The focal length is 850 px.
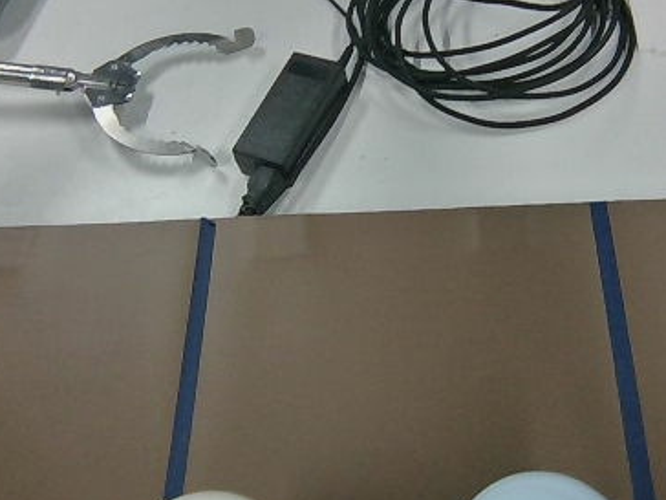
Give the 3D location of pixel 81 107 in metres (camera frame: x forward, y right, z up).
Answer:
(0.716, -0.207, 0.118)

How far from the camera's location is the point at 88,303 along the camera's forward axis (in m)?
0.518

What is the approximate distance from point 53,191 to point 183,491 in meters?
0.312

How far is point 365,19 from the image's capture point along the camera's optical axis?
0.705 metres

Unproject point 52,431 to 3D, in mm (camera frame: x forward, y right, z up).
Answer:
(479, -153, -99)

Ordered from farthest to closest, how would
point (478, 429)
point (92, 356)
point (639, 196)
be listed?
1. point (639, 196)
2. point (92, 356)
3. point (478, 429)

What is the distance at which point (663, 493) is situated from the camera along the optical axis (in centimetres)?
40.6

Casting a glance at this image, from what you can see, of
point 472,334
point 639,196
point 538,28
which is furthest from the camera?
point 538,28

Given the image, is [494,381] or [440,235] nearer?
[494,381]

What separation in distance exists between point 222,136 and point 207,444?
0.940 ft

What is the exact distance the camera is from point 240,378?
1.564 ft

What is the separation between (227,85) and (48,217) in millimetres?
174

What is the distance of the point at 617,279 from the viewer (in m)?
0.469

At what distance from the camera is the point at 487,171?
0.616 metres

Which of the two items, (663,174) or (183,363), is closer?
(183,363)

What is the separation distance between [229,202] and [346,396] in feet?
0.747

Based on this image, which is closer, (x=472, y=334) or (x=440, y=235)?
(x=472, y=334)

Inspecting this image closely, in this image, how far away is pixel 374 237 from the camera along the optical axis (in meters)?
0.510

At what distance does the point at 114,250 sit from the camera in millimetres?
535

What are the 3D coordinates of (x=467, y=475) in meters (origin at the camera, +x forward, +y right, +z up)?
(0.427, 0.068, -0.113)

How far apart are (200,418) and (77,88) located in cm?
34.2

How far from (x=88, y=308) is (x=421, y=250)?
0.658ft

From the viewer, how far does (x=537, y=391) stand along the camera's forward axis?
44.4 cm
